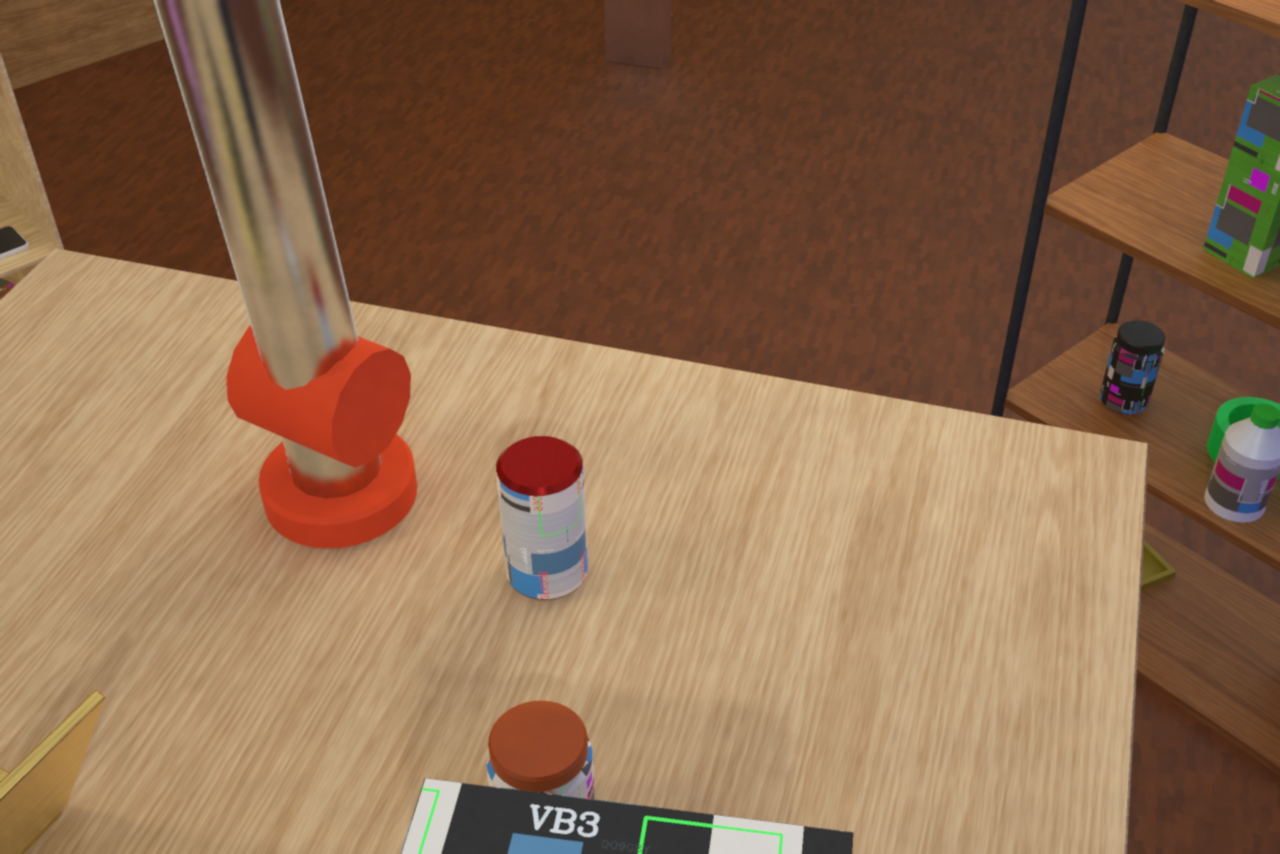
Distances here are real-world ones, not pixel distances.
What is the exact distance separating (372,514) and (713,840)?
0.58 meters

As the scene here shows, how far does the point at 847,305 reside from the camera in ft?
8.50

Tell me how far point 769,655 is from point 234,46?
0.58 metres

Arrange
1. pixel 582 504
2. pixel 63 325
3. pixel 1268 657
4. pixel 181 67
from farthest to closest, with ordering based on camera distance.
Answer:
pixel 1268 657
pixel 63 325
pixel 582 504
pixel 181 67

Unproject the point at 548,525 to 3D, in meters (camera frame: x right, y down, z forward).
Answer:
(-0.069, 0.074, 1.093)

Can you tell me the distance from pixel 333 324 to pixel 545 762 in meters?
0.37

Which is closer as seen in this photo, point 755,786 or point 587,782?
point 587,782

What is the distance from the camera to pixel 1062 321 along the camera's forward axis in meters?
2.55

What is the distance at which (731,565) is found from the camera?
117.8 centimetres

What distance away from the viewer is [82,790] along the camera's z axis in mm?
1020

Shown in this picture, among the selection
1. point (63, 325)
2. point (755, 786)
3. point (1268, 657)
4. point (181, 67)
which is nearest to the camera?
point (181, 67)

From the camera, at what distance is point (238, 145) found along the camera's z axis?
3.146 feet

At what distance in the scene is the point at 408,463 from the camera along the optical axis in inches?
48.12

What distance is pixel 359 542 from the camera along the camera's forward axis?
1193 mm

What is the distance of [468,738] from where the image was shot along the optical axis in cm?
105.1

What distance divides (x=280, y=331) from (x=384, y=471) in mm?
185

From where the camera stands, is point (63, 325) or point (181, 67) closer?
point (181, 67)

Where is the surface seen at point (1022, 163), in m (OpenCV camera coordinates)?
(0.777, -0.535, 2.952)

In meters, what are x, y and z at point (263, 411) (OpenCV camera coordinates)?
(-0.294, -0.012, 1.134)

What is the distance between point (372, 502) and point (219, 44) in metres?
0.41

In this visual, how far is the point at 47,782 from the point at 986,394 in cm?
180.2

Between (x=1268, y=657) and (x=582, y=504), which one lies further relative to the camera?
(x=1268, y=657)

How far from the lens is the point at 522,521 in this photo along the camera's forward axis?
1093 millimetres
